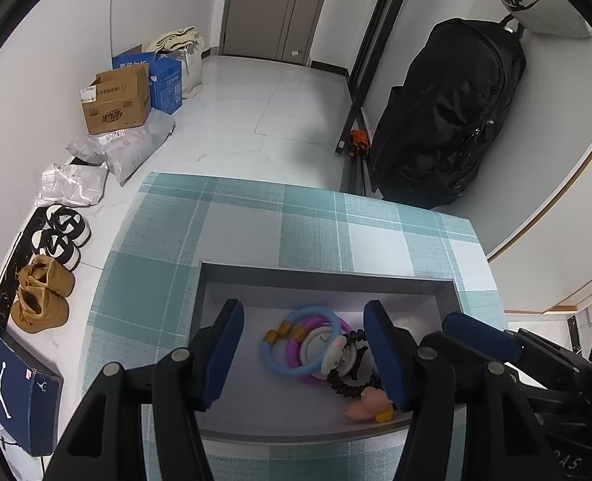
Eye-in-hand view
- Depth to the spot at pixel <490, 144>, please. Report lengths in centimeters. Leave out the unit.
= 32.5
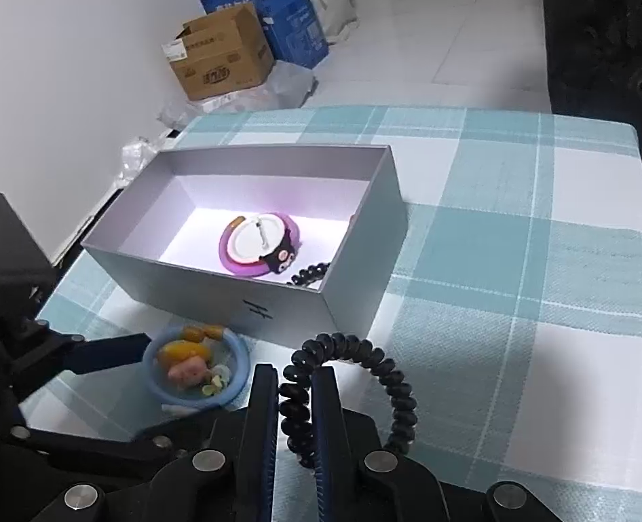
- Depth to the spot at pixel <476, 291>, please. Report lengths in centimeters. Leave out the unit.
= 21.2
